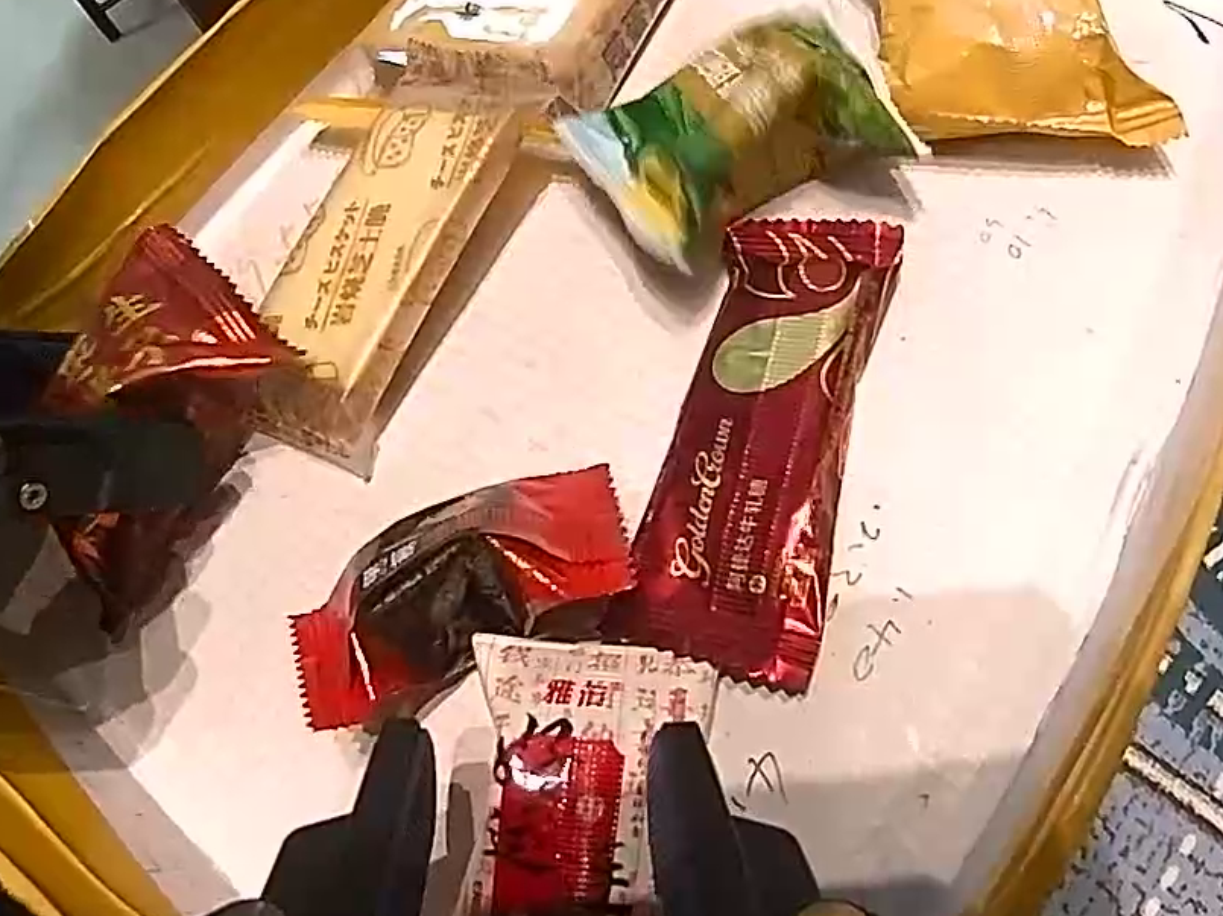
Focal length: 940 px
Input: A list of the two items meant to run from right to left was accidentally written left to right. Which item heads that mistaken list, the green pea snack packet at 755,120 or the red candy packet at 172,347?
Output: the red candy packet
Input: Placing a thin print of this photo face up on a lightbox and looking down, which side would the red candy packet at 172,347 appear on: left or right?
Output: left
